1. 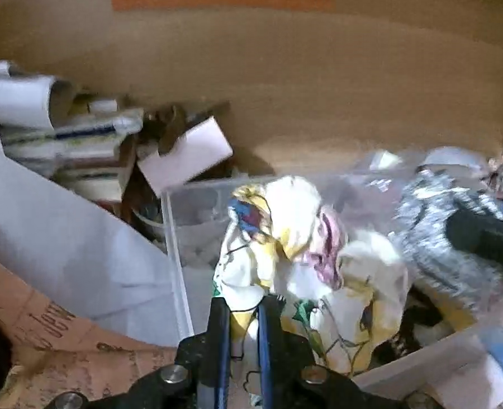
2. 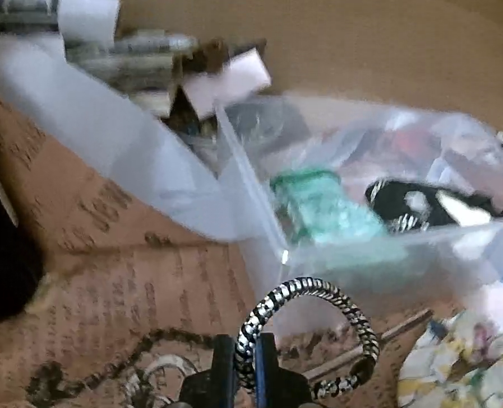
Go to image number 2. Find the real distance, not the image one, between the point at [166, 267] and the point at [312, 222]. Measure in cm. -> 9.5 centimetres
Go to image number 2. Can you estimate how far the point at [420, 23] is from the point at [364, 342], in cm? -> 38.0 centimetres
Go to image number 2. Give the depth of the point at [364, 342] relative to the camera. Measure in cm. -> 13.1 centimetres
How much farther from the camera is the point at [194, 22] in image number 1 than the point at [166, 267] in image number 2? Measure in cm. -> 6.2 centimetres
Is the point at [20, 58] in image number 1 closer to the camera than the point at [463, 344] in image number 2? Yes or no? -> No
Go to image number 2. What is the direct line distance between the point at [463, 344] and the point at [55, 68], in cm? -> 29.3 centimetres
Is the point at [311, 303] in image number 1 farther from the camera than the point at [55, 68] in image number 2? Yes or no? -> No
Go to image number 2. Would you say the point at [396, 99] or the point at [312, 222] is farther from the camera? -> The point at [396, 99]
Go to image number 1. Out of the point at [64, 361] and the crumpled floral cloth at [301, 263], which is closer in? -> The crumpled floral cloth at [301, 263]
